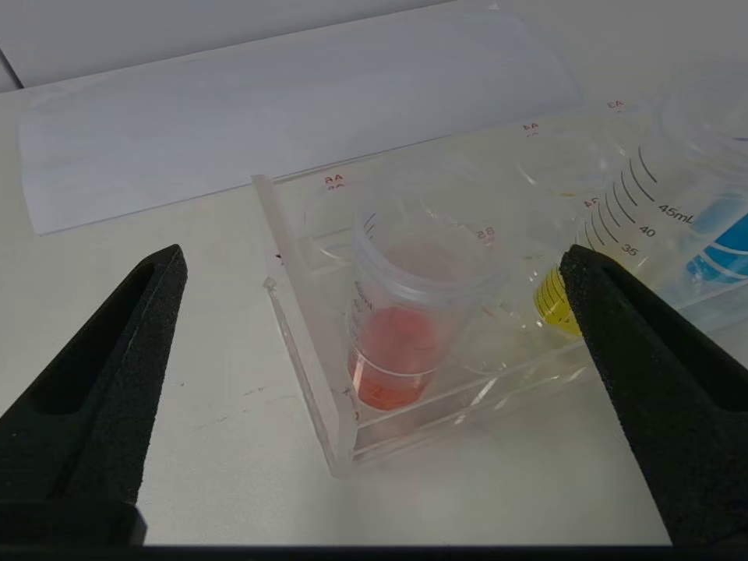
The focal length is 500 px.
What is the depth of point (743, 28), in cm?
33.1
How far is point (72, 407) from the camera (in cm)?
7.8
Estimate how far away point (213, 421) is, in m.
0.19
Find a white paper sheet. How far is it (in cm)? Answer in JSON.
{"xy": [358, 88], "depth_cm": 28.8}
